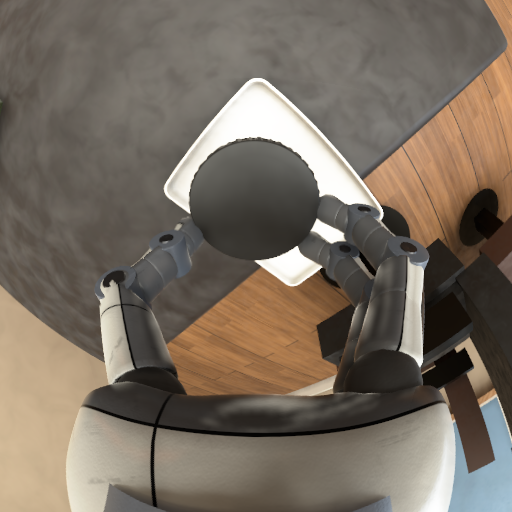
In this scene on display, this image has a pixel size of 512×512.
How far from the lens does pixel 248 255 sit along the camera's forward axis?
0.130 m

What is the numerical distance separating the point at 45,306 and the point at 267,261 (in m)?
0.460

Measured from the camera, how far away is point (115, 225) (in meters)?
0.208

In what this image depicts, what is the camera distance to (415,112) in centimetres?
13.4

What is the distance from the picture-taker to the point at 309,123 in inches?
5.50

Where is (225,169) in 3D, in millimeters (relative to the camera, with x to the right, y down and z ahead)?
(-14, -41, 101)

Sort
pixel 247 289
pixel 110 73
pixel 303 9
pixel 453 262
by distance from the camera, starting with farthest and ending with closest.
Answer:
pixel 247 289
pixel 453 262
pixel 110 73
pixel 303 9

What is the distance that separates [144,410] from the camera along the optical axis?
0.101 feet

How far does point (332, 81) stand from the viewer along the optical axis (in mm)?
130

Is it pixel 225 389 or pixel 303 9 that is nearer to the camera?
pixel 303 9

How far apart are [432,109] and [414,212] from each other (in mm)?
1121

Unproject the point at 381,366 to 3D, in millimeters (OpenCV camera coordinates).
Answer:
(25, 22, 37)

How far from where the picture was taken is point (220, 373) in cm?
206.2

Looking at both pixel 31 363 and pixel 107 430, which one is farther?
pixel 31 363

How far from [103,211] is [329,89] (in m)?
0.239

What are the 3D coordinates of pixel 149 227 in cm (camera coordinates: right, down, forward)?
(-10.7, -2.9, 20.9)

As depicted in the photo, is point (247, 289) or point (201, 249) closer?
point (201, 249)

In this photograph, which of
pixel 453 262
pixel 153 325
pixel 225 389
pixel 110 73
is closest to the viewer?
pixel 153 325

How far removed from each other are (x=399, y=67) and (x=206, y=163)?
180mm

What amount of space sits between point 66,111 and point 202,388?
9.445ft

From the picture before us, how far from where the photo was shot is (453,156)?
0.787m

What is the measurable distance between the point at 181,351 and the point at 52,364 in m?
1.640

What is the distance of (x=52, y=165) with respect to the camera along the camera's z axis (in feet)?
0.529
